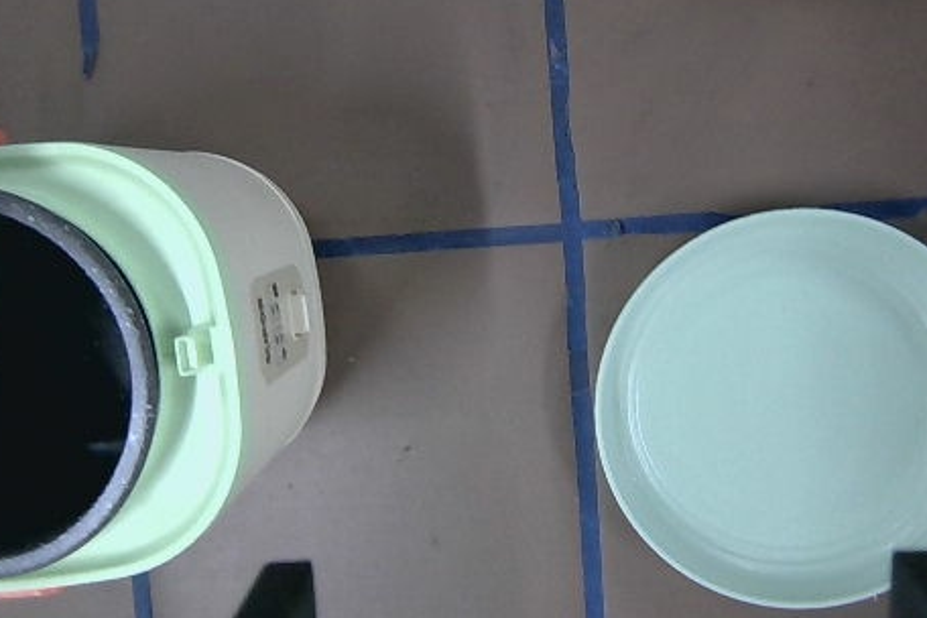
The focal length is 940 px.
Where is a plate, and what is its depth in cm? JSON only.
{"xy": [804, 387], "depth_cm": 47.6}
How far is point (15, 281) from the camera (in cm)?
42.6
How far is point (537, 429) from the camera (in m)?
0.494
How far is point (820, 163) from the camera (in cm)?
47.4
